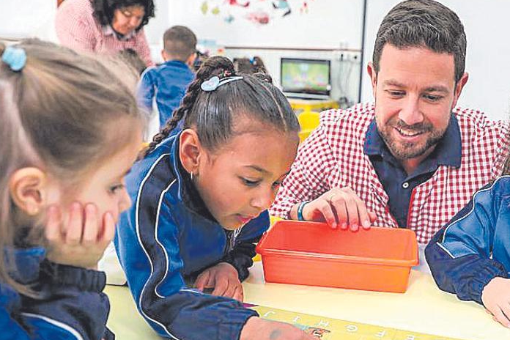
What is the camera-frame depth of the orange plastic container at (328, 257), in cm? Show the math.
Edge pixels: (257, 250), (419, 262)
Actual size parallel to the image plane: about 30.5 cm
Size in the image = sqrt((419 - 257)^2 + (262 - 250)^2) = 162 px
Focal length: about 590 px
Distance from the camera = focal length * actual size / size in the image = 590 * 30.5 / 162 = 111.1 cm
